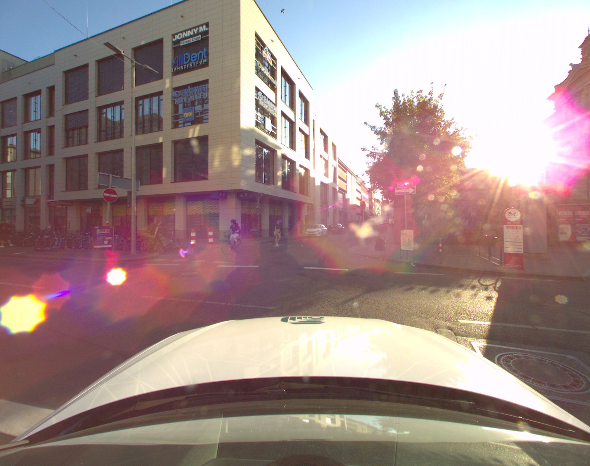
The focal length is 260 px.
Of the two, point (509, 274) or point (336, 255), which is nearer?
point (509, 274)

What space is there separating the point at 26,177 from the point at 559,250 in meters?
49.7

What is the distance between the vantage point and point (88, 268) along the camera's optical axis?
9.04 meters

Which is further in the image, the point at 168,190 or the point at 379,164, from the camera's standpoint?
the point at 168,190

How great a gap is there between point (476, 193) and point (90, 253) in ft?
215

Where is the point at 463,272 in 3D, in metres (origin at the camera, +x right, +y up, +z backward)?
(5.69, -1.29, -8.87)

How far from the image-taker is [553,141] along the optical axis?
118 ft

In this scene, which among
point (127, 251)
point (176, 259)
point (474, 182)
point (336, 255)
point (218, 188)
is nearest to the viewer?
point (176, 259)

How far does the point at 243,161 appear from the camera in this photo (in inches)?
751

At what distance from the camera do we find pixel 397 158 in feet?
56.6

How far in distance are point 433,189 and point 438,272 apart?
33.3ft

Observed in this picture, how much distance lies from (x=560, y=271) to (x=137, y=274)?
1328cm

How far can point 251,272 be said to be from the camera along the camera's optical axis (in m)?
8.11

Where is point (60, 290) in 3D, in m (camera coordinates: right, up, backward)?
(-5.46, -1.31, -6.35)

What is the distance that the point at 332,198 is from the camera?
53.7 m

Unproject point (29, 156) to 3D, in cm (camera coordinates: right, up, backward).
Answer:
(-3233, 929, -3220)

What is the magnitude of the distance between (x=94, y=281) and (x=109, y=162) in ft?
205

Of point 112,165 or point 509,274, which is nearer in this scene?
point 509,274

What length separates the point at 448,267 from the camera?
946 centimetres

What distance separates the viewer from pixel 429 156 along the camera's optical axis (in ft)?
52.9

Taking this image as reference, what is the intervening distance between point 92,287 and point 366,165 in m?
18.6

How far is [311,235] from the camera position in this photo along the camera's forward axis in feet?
92.8

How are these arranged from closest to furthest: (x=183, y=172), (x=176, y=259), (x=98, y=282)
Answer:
(x=98, y=282)
(x=176, y=259)
(x=183, y=172)
